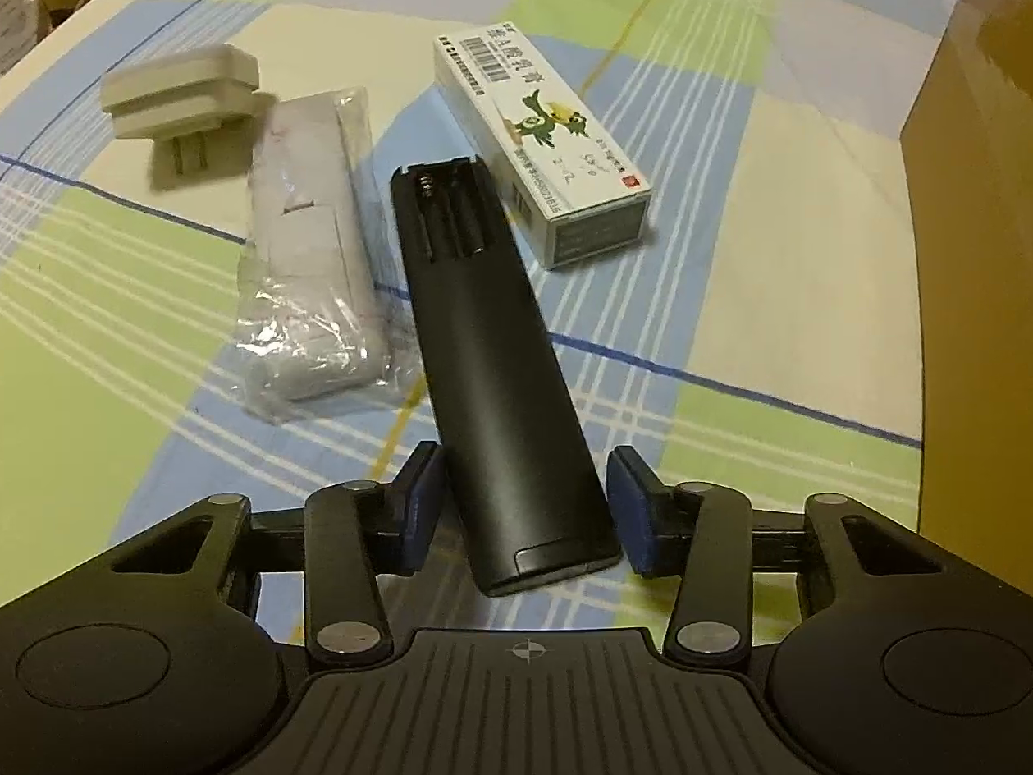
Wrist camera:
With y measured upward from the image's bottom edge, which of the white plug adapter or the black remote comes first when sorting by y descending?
the white plug adapter

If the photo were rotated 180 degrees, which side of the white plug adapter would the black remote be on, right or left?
left

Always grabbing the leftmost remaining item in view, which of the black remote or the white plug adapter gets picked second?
the black remote

